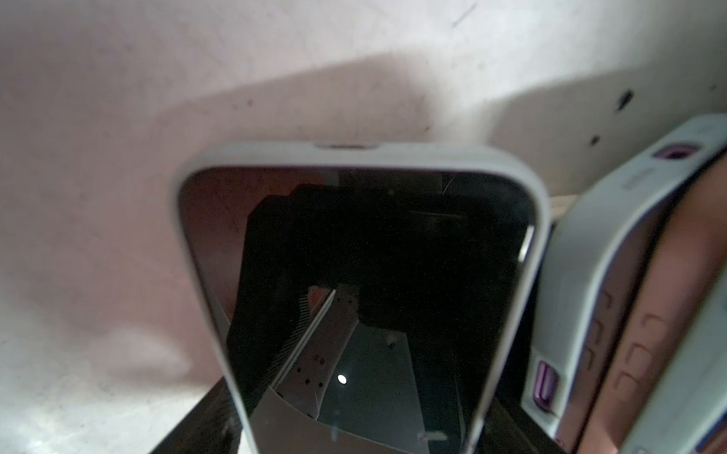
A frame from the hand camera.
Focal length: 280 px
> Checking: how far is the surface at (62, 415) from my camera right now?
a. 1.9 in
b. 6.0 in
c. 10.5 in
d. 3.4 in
d
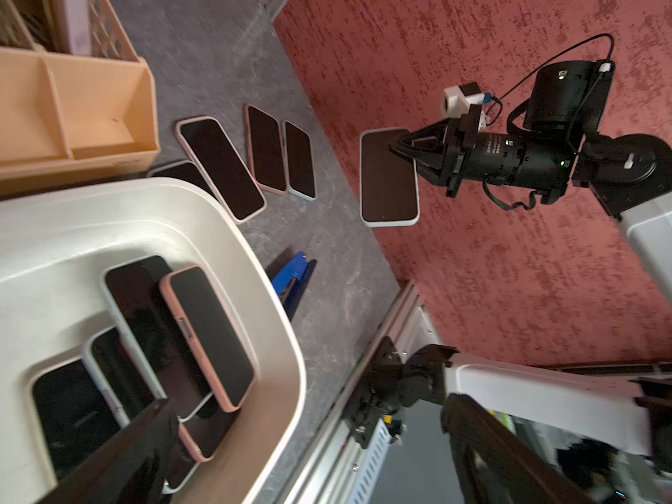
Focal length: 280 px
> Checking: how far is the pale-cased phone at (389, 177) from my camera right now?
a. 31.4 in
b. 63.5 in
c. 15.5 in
c
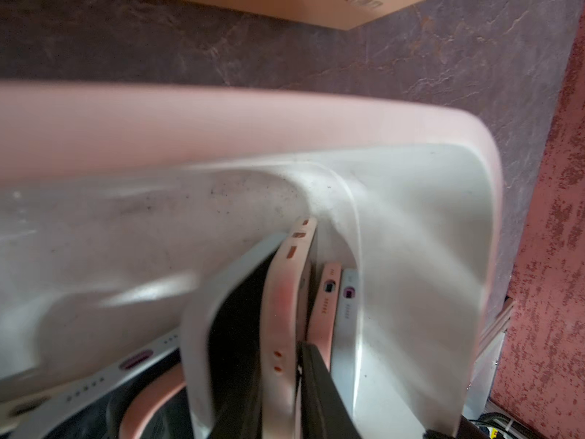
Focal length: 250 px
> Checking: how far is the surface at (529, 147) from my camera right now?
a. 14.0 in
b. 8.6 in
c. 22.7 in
a
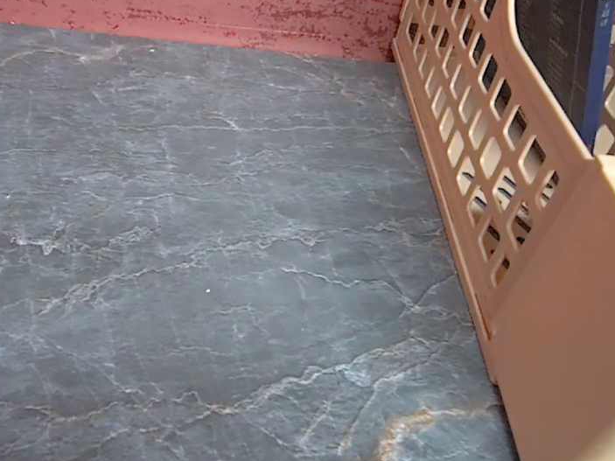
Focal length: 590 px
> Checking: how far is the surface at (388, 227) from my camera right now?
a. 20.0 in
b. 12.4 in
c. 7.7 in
b
